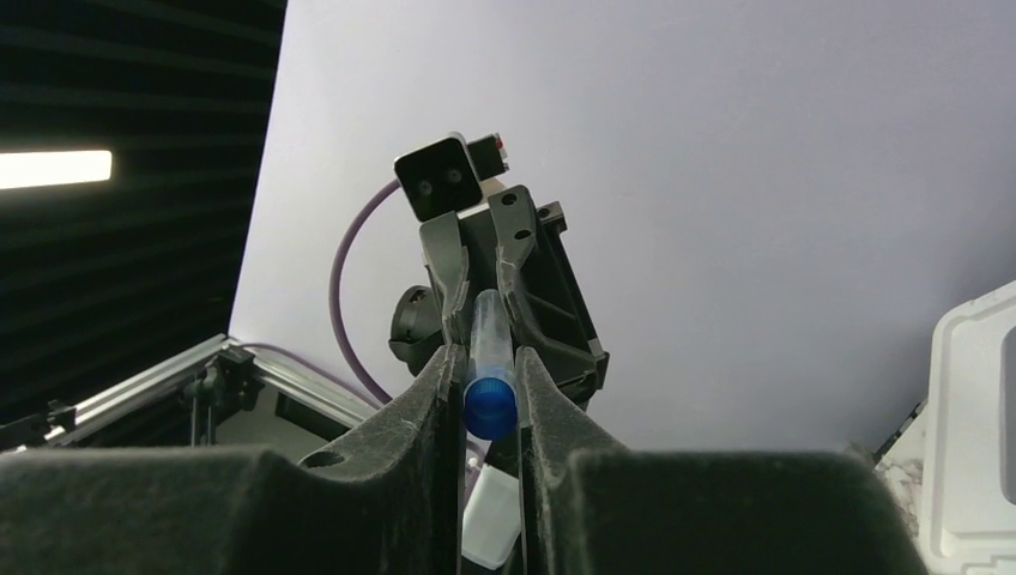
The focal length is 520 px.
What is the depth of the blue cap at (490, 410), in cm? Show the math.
Actual size: about 1.5 cm
Endpoints: (490, 377), (490, 440)
Apparent size = 440 - 377 = 63 px
Depth = focal length * actual size / apparent size = 520 * 1.5 / 63 = 12.4 cm
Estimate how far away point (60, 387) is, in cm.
294.5
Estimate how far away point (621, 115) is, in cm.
61.0
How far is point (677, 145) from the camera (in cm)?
60.4
